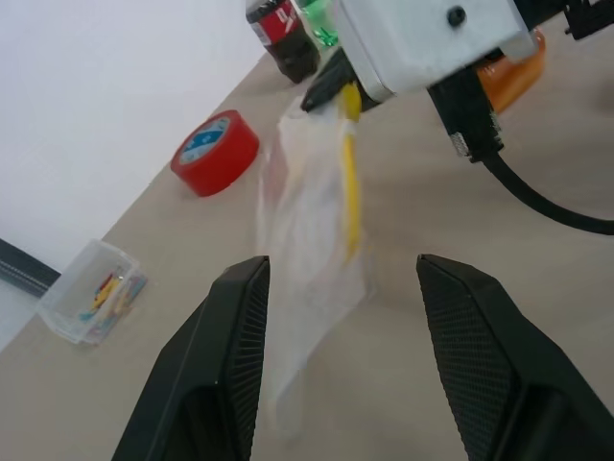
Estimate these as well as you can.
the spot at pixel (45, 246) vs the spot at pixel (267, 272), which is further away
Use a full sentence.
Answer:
Of the spot at pixel (45, 246) and the spot at pixel (267, 272), the more remote from the camera is the spot at pixel (45, 246).
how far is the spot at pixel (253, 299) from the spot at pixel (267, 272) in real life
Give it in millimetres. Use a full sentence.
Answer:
The Euclidean distance from the spot at pixel (267, 272) to the spot at pixel (253, 299) measures 17 mm.
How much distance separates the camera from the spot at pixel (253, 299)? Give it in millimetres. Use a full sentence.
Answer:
The picture puts the spot at pixel (253, 299) at a depth of 79 mm.
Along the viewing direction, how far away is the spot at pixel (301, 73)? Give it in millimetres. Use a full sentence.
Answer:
Along the camera's viewing axis, the spot at pixel (301, 73) is 540 mm out.
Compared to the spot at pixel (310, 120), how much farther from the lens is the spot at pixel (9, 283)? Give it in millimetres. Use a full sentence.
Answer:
The depth gap between the spot at pixel (310, 120) and the farther spot at pixel (9, 283) is 508 mm.
